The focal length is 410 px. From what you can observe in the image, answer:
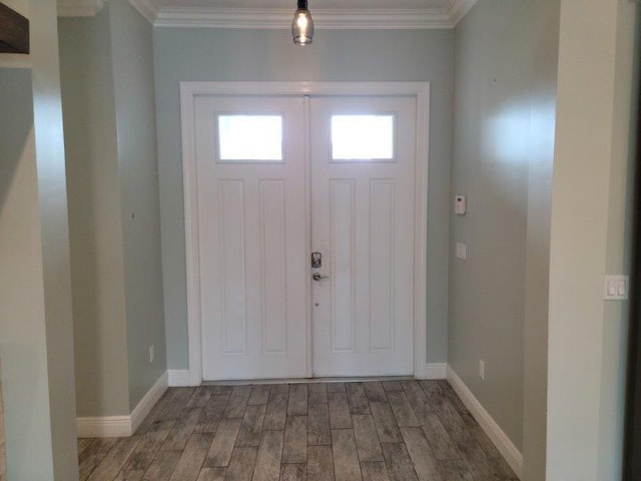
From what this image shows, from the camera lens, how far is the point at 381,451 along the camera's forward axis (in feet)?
7.89

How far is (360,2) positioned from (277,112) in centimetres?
97

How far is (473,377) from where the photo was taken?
9.21ft

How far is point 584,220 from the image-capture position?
1.63 meters

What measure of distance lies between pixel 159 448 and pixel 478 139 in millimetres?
2806

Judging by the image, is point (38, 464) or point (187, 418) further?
point (187, 418)

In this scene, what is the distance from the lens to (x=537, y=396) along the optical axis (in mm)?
1730

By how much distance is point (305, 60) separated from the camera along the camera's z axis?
3.14 meters

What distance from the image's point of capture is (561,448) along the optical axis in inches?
66.8

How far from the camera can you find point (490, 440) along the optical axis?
98.0 inches

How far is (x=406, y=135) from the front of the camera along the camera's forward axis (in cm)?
324

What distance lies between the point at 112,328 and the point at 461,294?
94.6 inches

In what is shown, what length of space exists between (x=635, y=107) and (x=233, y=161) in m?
2.51

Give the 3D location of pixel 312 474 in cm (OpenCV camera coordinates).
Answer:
(-4, 127, 221)

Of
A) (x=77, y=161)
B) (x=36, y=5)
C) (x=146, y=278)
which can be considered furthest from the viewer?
(x=146, y=278)

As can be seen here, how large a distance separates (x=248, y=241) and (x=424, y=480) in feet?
6.62

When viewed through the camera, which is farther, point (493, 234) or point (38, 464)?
point (493, 234)

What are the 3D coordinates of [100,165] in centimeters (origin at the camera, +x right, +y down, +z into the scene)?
(-133, -45, 247)

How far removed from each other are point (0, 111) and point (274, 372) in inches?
101

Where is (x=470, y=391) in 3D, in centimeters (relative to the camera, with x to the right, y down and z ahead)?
(105, 106, 286)

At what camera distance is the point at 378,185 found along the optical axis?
10.7 feet

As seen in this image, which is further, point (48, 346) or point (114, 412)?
point (114, 412)

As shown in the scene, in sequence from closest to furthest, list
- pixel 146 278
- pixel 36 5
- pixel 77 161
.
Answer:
pixel 36 5, pixel 77 161, pixel 146 278
